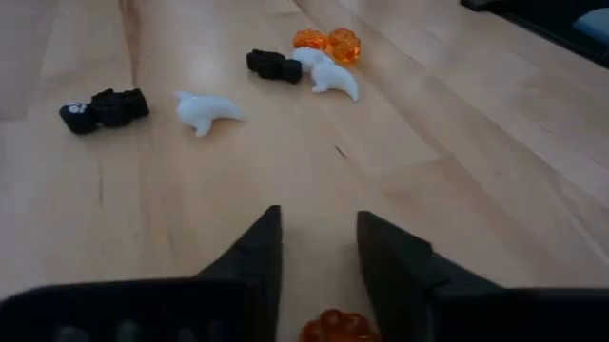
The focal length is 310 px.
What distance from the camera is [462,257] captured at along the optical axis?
0.11 meters

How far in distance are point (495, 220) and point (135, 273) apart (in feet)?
0.45

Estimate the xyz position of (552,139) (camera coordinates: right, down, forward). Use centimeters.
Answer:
(13.3, -1.9, 16.5)

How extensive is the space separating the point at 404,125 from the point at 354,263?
86 mm

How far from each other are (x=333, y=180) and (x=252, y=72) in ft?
0.32

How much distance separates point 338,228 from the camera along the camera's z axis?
11.9 cm

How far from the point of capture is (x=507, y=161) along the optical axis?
15.0cm

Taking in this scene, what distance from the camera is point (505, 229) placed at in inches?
4.88

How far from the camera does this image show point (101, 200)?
122 millimetres

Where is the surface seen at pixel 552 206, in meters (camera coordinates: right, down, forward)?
(0.108, 0.014, 0.133)

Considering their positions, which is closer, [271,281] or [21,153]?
[271,281]

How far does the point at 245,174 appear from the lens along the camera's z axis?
0.14 metres

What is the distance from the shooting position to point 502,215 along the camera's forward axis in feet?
0.42

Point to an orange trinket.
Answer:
[335, 326]

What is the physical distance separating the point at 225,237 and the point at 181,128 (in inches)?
2.65

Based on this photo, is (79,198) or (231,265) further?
(79,198)

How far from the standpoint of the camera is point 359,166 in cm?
14.2

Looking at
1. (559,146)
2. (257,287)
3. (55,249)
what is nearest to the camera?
(257,287)
